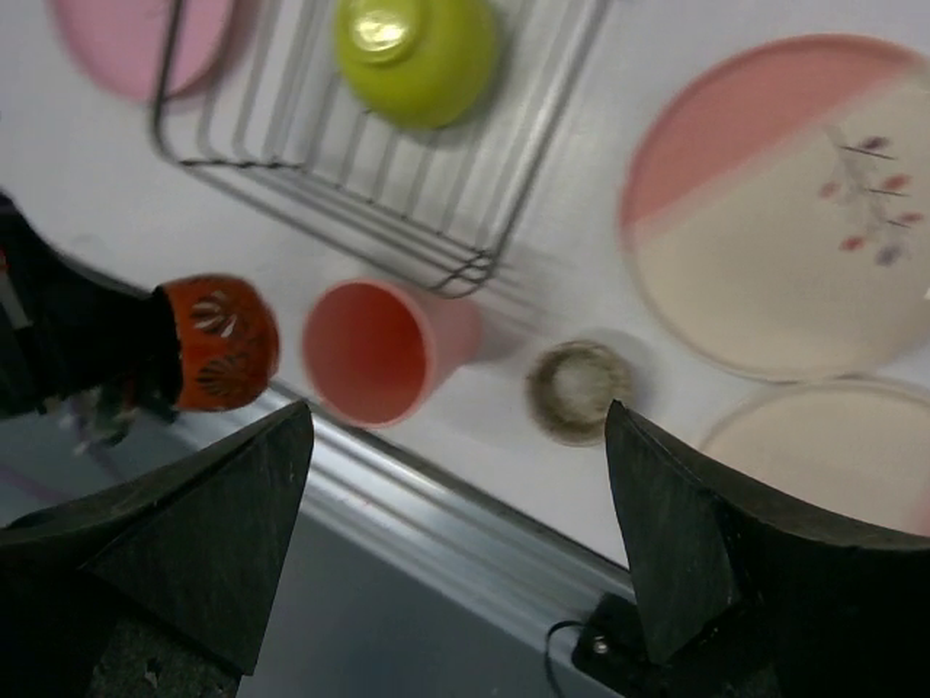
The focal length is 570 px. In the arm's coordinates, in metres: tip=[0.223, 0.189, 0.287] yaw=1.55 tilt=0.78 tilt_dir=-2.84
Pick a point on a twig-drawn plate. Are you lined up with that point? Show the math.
Twig-drawn plate: pixel (776, 202)
Where the gripper would land if lowered straight down: (589, 318)
Error right in the picture ≈ 0.117 m
Error up in the picture ≈ 0.078 m
Picture right, in the arm's axes = (cos(yaw), sin(yaw)) = (cos(1.55), sin(1.55)) = (0.021, 1.000)
Picture up, in the arm's axes = (-sin(yaw), cos(yaw)) = (-1.000, 0.021)
Move = error right · picture right + error up · picture up = 0.117 · (0.021, 1.000) + 0.078 · (-1.000, 0.021) = (-0.076, 0.119) m
New position = tip + move = (0.223, 0.189) + (-0.076, 0.119) = (0.147, 0.308) m
Distance to move = √((-0.076)² + 0.119²) = 0.141 m
Lined up (within 0.02 m)? 0.141 ≥ 0.02, so no
